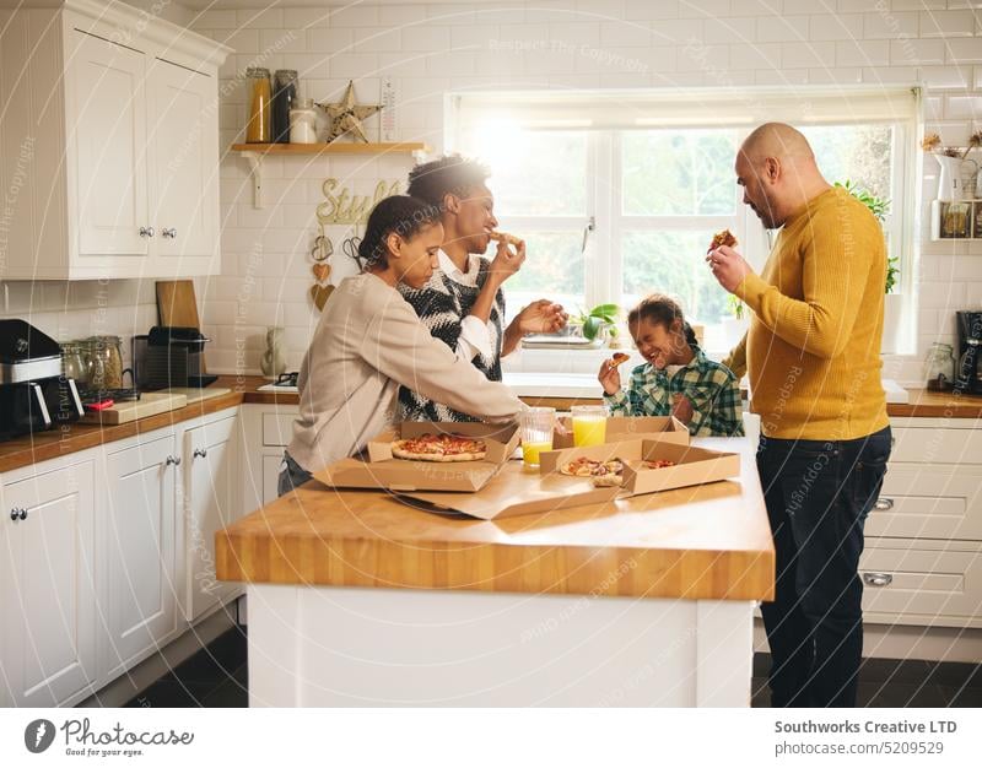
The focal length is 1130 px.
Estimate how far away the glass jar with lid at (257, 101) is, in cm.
459.0
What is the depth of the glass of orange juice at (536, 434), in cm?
243.0
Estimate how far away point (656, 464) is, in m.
2.27
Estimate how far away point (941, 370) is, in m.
4.35
